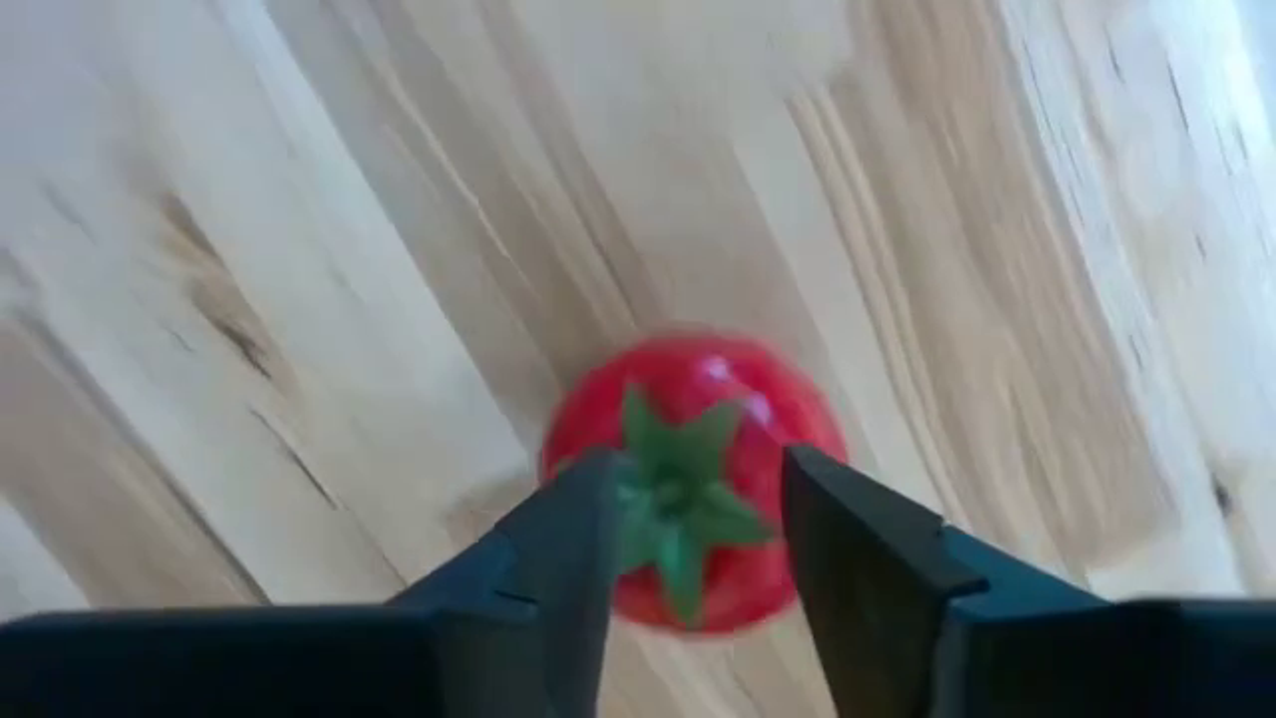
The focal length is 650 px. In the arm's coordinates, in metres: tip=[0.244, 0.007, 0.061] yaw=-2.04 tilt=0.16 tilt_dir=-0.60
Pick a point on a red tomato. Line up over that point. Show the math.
Red tomato: at (688, 489)
Where the gripper would land: (705, 450)
Offset right in the image ~ -0.003 m
Offset up in the image ~ -0.007 m
Image right, in the arm's axes = (cos(yaw), sin(yaw)) = (cos(-2.04), sin(-2.04)) = (-0.452, -0.892)
Image up, in the arm's axes = (-sin(yaw), cos(yaw)) = (0.892, -0.452)
Move = offset right * image right + offset up * image up = -0.003 * (-0.452, -0.892) + (-0.007) * (0.892, -0.452) = (-0.005, 0.006) m
New position = tip + move = (0.244, 0.007) + (-0.005, 0.006) = (0.239, 0.013) m
Distance to move = sqrt((-0.005)**2 + 0.006**2) = 0.008 m
Lined up already (within 0.02 m)? 0.008 < 0.02, so yes
